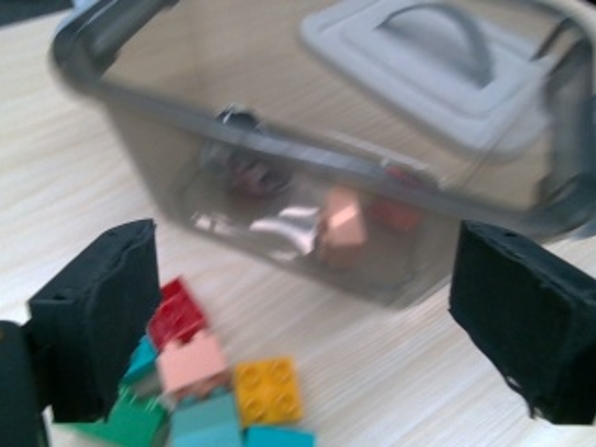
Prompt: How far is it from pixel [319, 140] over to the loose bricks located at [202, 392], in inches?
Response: Looks like 8.3 inches.

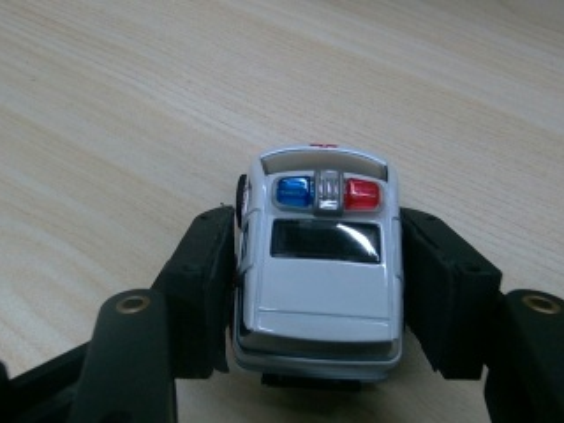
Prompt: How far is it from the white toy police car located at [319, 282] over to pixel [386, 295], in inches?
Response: Looks like 0.5 inches.

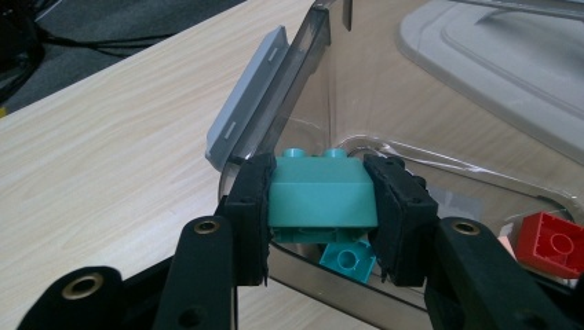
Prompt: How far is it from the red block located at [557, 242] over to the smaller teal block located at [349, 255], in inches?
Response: Looks like 5.3 inches.

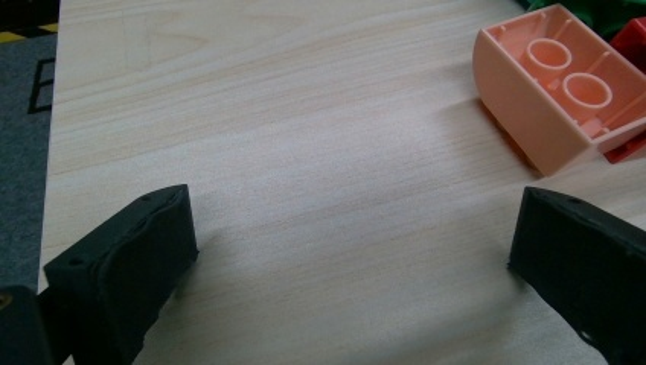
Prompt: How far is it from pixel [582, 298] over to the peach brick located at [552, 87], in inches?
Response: Looks like 2.5 inches.

